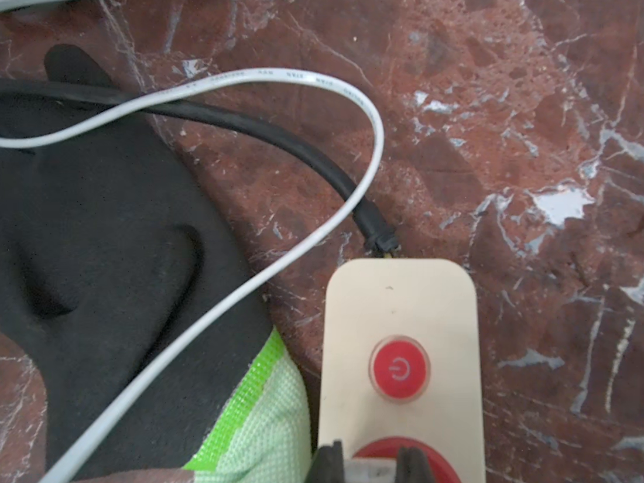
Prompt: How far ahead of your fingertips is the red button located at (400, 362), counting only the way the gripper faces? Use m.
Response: 0.023m

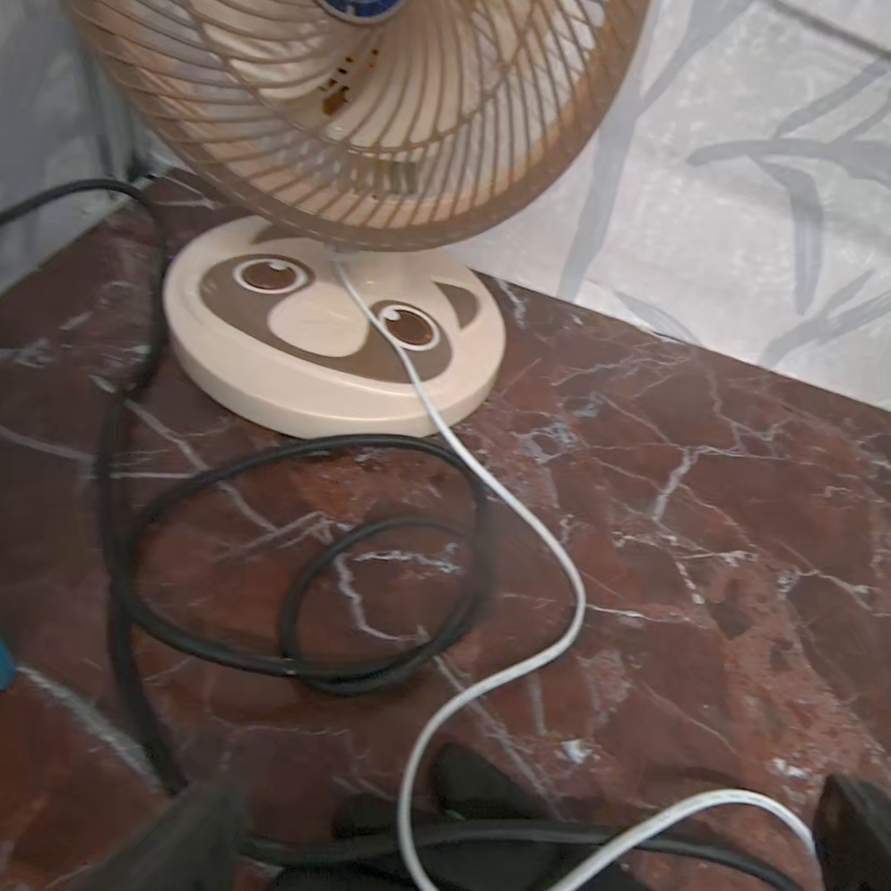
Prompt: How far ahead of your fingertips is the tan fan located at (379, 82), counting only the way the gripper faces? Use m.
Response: 0.235m

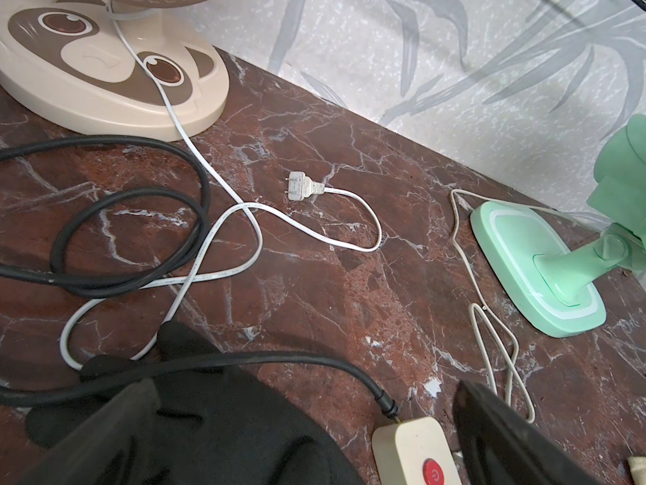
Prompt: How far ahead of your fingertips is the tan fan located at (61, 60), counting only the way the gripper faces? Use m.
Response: 0.243m

